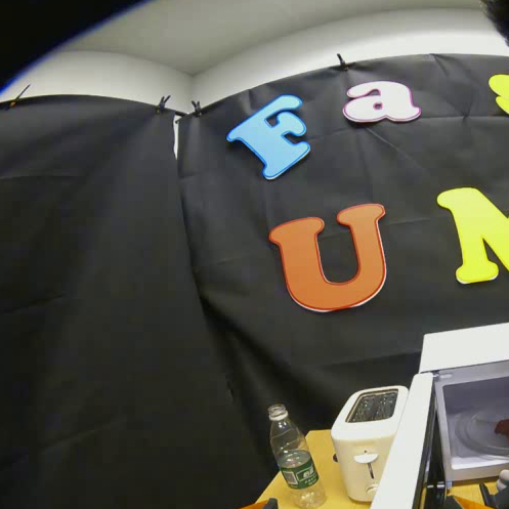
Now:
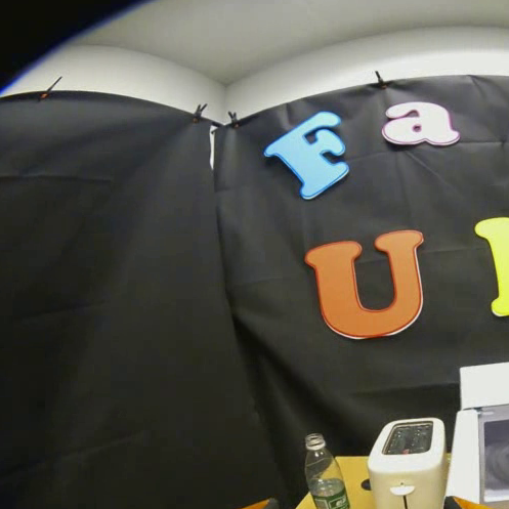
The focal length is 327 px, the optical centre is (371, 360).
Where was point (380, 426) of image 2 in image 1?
[346, 396]
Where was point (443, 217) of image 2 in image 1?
[405, 190]
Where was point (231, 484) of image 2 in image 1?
[210, 464]
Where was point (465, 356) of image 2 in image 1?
[430, 325]
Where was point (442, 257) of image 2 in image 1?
[405, 228]
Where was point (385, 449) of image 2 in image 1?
[350, 417]
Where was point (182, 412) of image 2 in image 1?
[156, 394]
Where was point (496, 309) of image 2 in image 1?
[460, 277]
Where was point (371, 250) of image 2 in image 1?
[333, 224]
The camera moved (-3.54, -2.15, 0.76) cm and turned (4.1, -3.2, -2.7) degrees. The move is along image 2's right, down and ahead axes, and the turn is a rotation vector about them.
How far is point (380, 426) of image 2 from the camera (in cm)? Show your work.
In image 1: (346, 396)
Lens distortion: too large to triangulate
Estimated depth ≈ 80.9 cm
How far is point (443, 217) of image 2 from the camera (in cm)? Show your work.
In image 1: (405, 190)
Lens distortion: too large to triangulate
Estimated depth ≈ 74.7 cm
